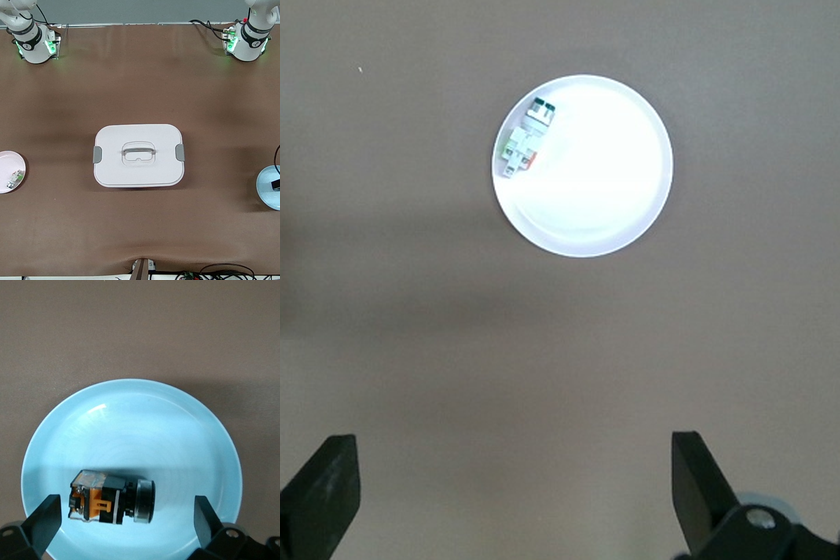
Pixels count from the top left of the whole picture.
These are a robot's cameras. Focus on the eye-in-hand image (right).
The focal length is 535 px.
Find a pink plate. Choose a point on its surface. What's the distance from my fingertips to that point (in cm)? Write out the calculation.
Where the fingertips would meet: pixel (515, 443), depth ≈ 16.4 cm
Pink plate: pixel (588, 200), depth ≈ 56.5 cm
Ahead = object depth - fingertip depth = 56.5 - 16.4 = 40.1 cm
Right of the fingertips ≈ 5.2 cm
Down from the fingertips ≈ -11.2 cm
Total distance = sqrt(ahead^2 + right^2 + down^2) = sqrt(40.1^2 + 5.2^2 + (-11.2)^2) = 42.0 cm
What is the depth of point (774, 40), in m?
0.53
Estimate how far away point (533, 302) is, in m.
0.59
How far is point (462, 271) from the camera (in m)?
0.59
